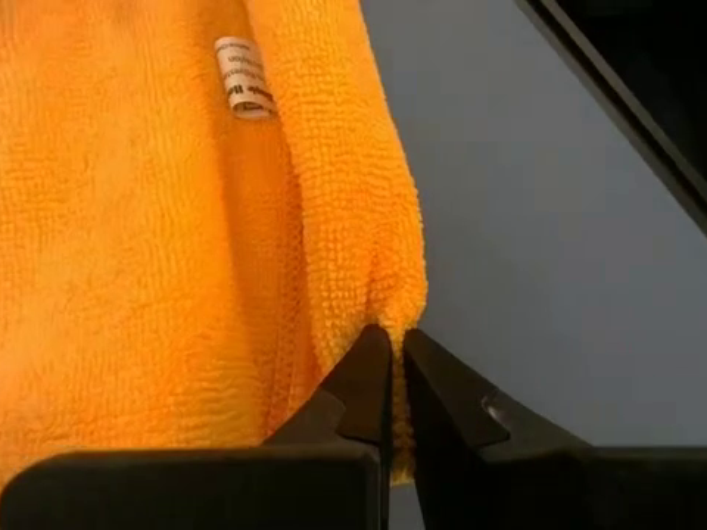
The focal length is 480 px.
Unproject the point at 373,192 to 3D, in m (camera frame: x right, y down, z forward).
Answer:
(0.005, -0.017, 0.113)

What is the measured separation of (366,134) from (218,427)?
0.252 ft

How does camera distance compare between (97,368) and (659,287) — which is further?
(659,287)

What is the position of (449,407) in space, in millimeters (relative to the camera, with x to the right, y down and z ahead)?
(14, 20, 68)

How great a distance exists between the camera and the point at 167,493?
3.5 centimetres

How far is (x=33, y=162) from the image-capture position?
11.7 centimetres

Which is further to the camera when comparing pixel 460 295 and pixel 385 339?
pixel 460 295

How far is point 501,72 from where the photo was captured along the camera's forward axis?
17.1cm

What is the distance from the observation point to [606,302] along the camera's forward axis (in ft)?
0.508

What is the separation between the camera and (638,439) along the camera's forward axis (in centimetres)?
14.3

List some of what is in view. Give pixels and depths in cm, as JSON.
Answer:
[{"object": "towel", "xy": [96, 265], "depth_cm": 11.2}]

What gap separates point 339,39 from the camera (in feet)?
0.402

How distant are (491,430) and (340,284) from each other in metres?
0.051

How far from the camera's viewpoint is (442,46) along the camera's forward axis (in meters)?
0.168

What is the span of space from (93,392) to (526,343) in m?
0.116

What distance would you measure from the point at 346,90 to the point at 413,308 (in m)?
0.056

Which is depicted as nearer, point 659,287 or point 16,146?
point 16,146

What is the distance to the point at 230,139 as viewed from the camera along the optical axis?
129mm
